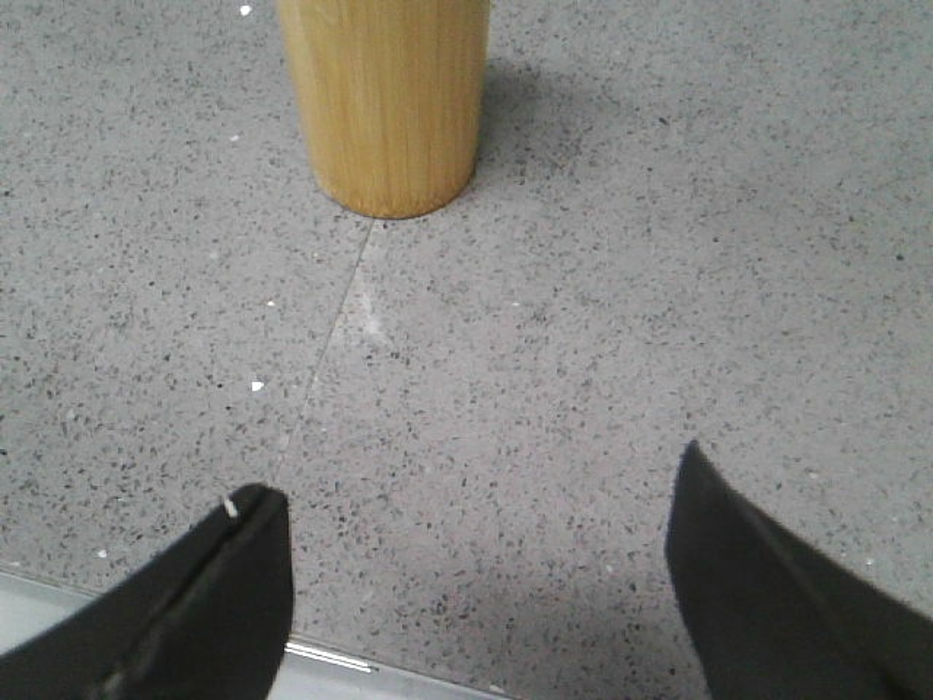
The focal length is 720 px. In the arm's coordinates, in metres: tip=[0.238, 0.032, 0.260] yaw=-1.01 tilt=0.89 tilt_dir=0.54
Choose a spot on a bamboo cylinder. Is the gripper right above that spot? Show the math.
Bamboo cylinder: pixel (387, 72)
Where the gripper would land: (471, 650)
Offset right in the image ~ -0.027 m
Offset up in the image ~ 0.180 m
Image right, in the arm's axes = (cos(yaw), sin(yaw)) = (cos(-1.01), sin(-1.01)) = (0.532, -0.847)
Image up, in the arm's axes = (-sin(yaw), cos(yaw)) = (0.847, 0.532)
Move = offset right * image right + offset up * image up = -0.027 * (0.532, -0.847) + 0.180 * (0.847, 0.532) = (0.138, 0.119) m
Goal = tip + move = (0.238, 0.032) + (0.138, 0.119) = (0.376, 0.151) m
Length of the move = sqrt(0.138**2 + 0.119**2) = 0.182 m
Lined up (within 0.02 m)? 0.182 >= 0.02, so no
